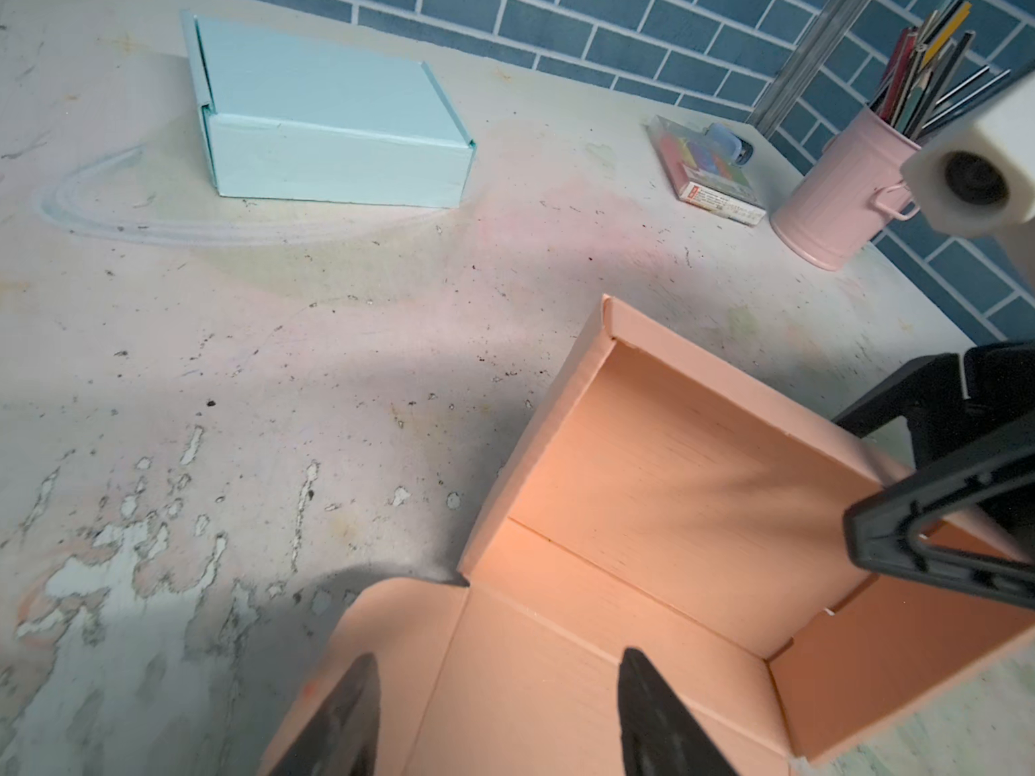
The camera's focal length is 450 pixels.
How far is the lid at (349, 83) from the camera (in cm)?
26.6
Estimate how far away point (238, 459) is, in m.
0.184
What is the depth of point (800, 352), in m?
0.378
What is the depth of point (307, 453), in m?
0.194
